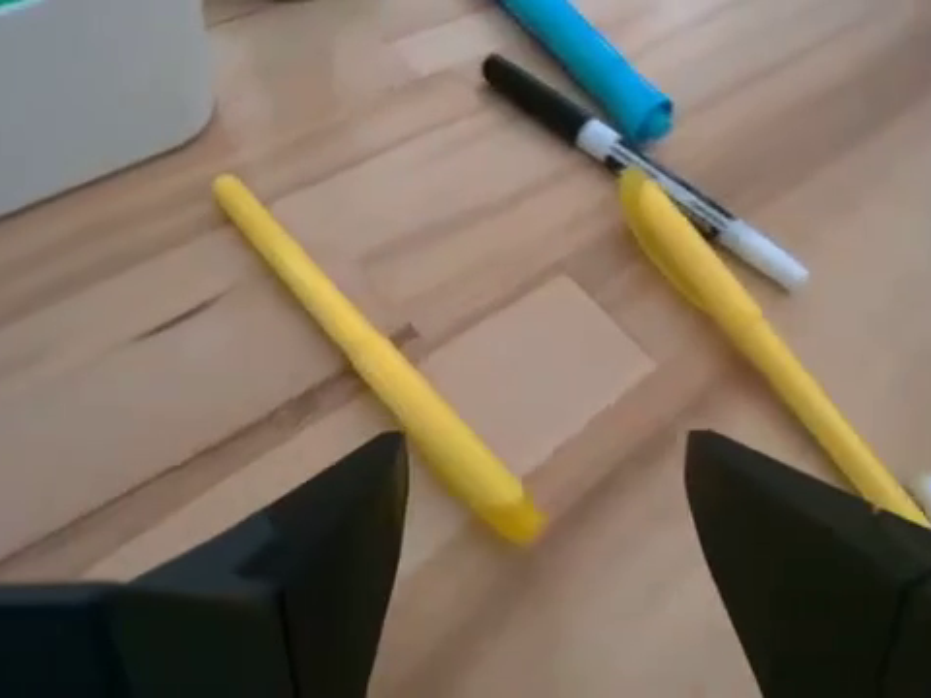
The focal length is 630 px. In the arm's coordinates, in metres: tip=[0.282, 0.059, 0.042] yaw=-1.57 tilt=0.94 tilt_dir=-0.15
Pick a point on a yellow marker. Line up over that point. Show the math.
Yellow marker: pixel (472, 472)
Where the gripper would land: (505, 532)
Offset right in the image ≈ -0.008 m
Offset up in the image ≈ 0.012 m
Image right, in the arm's axes = (cos(yaw), sin(yaw)) = (cos(-1.57), sin(-1.57)) = (0.001, -1.000)
Image up, in the arm's axes = (-sin(yaw), cos(yaw)) = (1.000, 0.001)
Move = offset right × image right + offset up × image up = -0.008 × (0.001, -1.000) + 0.012 × (1.000, 0.001) = (0.012, 0.008) m
New position = tip + move = (0.282, 0.059) + (0.012, 0.008) = (0.294, 0.067) m
Length of the move = √(0.012² + 0.008²) = 0.014 m
Lined up before the move (within 0.02 m)? 0.014 < 0.02, so yes
